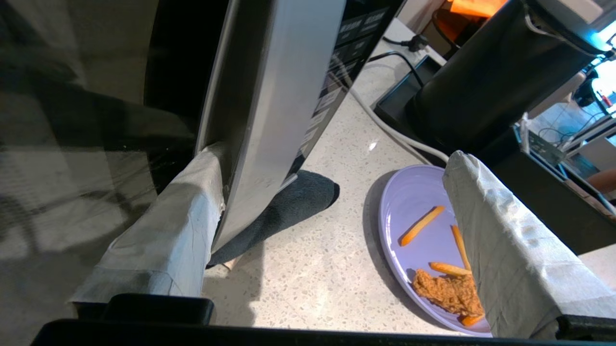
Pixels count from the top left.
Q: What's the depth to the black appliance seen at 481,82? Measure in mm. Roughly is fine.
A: 360 mm.
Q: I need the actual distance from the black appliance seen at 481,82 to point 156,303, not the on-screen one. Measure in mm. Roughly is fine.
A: 402 mm.
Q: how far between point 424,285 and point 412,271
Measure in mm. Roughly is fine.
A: 23 mm.
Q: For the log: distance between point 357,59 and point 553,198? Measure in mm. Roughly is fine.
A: 348 mm.
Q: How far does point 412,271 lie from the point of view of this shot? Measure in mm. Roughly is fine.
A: 331 mm.
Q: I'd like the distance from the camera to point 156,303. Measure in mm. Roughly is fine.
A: 61 mm.
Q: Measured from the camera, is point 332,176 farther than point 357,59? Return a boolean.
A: True
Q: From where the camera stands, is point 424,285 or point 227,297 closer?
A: Point 227,297.
